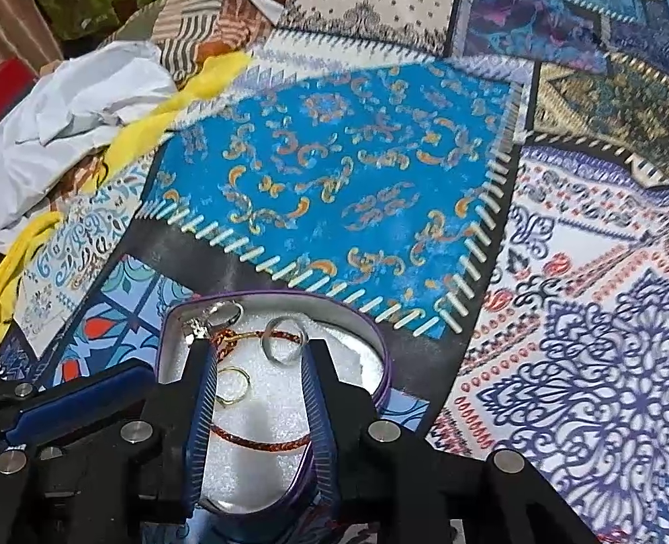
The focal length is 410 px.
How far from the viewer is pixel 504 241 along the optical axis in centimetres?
21.0

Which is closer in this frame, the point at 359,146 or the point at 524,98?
the point at 359,146

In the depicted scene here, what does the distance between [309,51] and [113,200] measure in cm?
30.9

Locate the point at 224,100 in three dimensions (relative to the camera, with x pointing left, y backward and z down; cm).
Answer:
(11.5, -41.3, -18.7)

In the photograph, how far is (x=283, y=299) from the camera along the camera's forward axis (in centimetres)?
18.3

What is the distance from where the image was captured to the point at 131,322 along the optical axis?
0.688ft

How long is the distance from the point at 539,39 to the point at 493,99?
233 millimetres

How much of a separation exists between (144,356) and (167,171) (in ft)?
0.413

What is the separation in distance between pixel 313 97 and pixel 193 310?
0.578ft

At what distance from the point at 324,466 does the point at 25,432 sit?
0.098m

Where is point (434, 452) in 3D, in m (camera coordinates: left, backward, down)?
(-0.022, -0.077, 0.036)

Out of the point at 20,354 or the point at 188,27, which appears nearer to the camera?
the point at 20,354

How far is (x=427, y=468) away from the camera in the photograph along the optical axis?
7.1 centimetres

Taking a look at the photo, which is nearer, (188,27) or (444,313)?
(444,313)

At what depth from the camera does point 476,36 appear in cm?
42.1

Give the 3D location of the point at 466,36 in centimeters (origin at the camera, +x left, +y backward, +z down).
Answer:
(-16.9, -41.8, -27.0)

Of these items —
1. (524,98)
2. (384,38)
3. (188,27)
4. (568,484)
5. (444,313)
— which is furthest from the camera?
(188,27)

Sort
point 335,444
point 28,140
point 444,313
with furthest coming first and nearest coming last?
point 28,140, point 444,313, point 335,444

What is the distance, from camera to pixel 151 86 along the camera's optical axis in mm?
652

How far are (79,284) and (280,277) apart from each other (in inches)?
6.06

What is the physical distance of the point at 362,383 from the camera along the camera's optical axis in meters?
0.162

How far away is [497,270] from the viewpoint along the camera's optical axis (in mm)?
205

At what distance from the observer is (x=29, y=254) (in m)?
0.455
